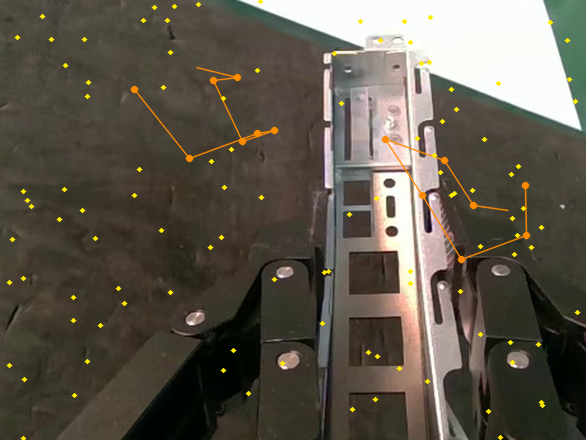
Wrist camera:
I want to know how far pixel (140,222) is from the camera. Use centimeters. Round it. 18 centimetres.
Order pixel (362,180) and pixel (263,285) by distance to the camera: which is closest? Pixel (263,285).
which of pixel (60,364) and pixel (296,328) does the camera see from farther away Pixel (60,364).
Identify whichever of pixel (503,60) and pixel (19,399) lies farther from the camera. Pixel (503,60).
